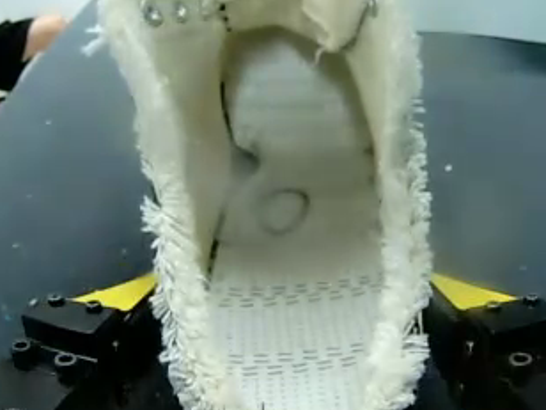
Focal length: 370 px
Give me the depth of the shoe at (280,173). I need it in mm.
162 mm
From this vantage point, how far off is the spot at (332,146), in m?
0.170 m
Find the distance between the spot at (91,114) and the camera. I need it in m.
0.217 m
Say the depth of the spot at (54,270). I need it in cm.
13.9 cm
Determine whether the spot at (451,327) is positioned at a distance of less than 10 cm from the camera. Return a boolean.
true
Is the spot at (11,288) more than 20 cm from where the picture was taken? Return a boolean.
false
